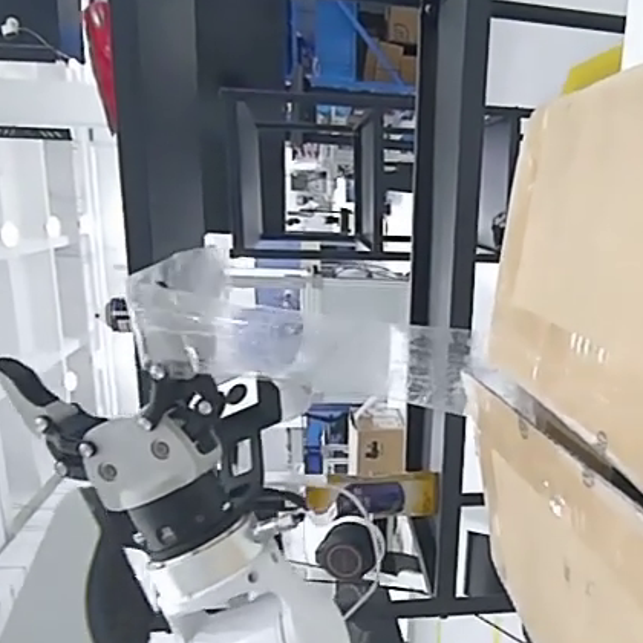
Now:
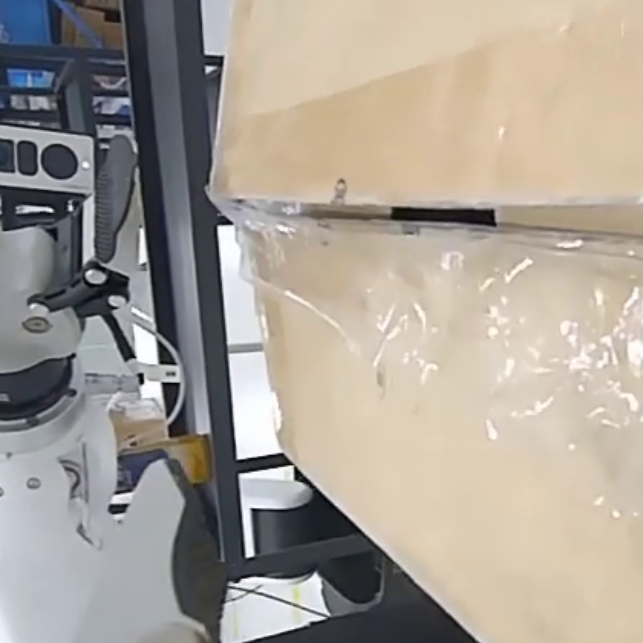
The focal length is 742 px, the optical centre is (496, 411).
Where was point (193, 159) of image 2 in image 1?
[459, 232]
